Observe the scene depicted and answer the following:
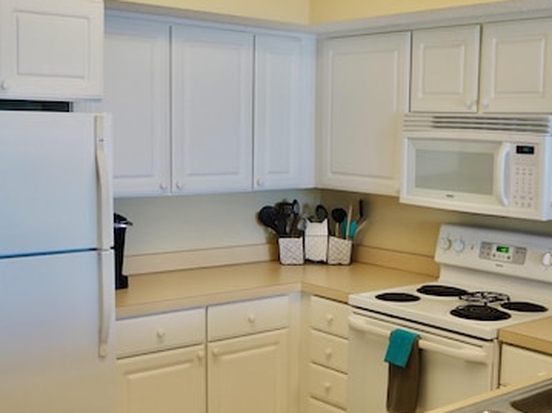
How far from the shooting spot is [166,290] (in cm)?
348

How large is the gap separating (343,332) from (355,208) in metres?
0.97

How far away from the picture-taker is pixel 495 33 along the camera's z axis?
326 cm

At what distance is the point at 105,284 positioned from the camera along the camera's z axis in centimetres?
295

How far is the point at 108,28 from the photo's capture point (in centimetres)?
342

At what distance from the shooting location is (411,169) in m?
3.59

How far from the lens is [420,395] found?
10.3 feet

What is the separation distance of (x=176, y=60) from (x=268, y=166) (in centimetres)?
67

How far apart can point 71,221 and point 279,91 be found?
143cm

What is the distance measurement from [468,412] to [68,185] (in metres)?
1.54

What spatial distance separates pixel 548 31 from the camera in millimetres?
3080

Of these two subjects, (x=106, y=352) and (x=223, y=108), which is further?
(x=223, y=108)

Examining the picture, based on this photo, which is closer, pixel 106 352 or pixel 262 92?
pixel 106 352

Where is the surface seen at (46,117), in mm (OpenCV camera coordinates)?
(-753, -293, 2831)

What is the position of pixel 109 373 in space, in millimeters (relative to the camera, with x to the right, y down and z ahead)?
(-589, 596, 3010)

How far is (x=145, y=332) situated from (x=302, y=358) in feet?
2.61

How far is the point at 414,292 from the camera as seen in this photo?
3507 mm

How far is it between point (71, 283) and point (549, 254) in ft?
5.98

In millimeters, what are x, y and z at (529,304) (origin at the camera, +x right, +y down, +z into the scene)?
(1002, 388, 3274)

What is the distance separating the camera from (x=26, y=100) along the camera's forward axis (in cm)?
321
